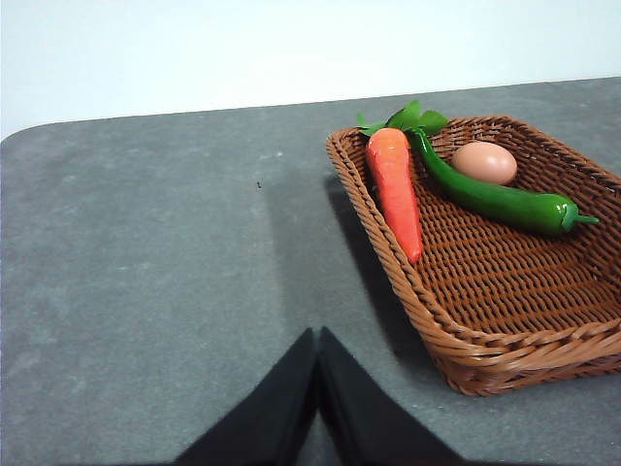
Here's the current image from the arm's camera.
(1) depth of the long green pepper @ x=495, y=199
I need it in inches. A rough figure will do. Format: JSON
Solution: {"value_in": 14}
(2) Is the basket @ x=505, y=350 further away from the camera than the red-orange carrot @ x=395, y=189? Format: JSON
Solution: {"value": false}
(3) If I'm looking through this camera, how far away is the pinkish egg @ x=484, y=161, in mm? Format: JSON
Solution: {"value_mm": 403}
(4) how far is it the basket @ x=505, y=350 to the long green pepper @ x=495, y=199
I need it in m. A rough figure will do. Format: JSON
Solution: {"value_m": 0.20}
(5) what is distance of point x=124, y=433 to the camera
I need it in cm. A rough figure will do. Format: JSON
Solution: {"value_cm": 24}
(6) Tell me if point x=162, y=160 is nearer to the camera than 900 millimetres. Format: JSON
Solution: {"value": true}
